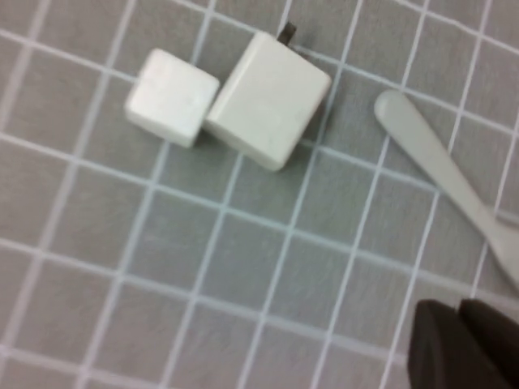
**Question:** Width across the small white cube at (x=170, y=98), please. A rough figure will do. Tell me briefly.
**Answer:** The small white cube at (x=170, y=98): about 3 cm.

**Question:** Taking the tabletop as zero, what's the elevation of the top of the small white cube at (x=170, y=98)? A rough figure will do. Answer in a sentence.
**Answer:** It reaches 3 cm.

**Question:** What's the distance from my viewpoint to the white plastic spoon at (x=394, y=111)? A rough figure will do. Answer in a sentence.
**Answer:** It's about 28 cm away.

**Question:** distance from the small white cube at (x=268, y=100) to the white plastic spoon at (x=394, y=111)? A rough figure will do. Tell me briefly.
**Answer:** About 8 cm.

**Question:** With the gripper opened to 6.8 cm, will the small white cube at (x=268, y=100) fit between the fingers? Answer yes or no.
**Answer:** Yes

